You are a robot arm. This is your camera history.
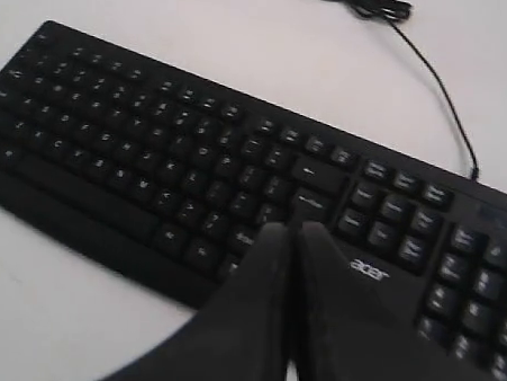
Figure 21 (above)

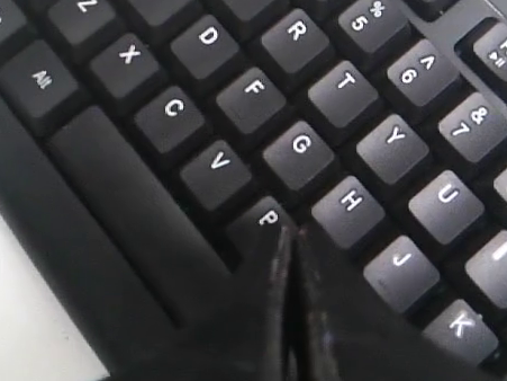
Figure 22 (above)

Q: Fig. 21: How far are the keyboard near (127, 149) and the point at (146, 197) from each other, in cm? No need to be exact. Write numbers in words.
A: four centimetres
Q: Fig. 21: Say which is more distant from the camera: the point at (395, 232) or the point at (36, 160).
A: the point at (36, 160)
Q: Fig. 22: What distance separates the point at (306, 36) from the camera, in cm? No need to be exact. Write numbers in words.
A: fourteen centimetres
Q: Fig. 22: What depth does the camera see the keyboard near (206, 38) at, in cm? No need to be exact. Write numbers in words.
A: fifteen centimetres
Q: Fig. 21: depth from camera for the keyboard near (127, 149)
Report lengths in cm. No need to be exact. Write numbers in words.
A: thirty-nine centimetres
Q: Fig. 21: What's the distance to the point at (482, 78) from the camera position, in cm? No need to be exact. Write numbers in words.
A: forty centimetres
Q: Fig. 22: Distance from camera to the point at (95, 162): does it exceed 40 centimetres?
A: no
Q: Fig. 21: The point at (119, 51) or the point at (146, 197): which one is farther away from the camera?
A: the point at (119, 51)
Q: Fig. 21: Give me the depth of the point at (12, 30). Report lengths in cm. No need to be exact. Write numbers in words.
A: forty-nine centimetres
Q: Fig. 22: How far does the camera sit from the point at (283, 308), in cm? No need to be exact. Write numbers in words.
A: nine centimetres
